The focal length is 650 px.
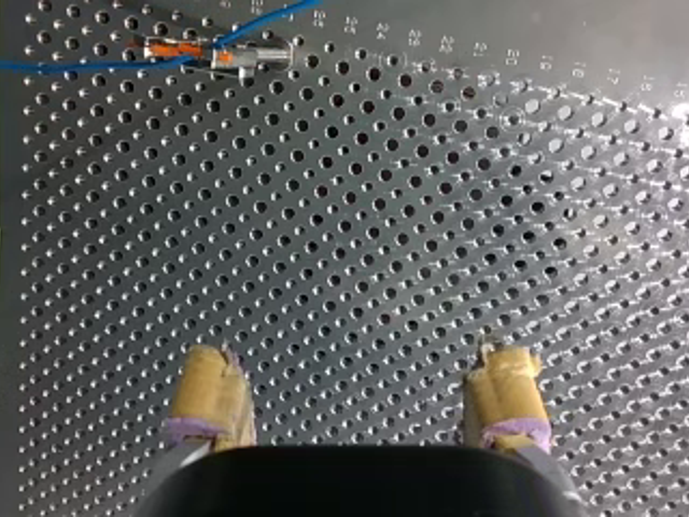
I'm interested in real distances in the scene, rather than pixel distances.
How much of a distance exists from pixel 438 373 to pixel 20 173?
0.33 meters

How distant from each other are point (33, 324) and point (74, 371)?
0.05 m

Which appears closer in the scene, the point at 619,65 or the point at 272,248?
the point at 619,65

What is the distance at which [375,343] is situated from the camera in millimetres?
464

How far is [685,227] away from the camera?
40.7cm

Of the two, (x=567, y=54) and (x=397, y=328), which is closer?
(x=567, y=54)

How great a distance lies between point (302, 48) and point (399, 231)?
13.2 centimetres

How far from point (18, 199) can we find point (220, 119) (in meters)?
0.17

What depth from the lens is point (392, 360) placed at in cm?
46.9

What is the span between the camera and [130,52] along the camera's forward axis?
0.43m

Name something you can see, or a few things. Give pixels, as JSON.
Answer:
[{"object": "blue cable", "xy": [46, 67]}]

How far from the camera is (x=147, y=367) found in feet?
1.64

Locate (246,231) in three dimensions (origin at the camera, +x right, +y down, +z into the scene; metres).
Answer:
(-0.068, -0.019, 0.454)

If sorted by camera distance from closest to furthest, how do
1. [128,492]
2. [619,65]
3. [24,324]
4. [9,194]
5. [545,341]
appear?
[619,65]
[545,341]
[9,194]
[24,324]
[128,492]

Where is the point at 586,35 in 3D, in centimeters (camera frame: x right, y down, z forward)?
(14.2, -13.0, 38.3)

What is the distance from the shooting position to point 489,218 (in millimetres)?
424

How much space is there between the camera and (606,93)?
1.281 feet

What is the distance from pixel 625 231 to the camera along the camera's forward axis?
41.3 cm
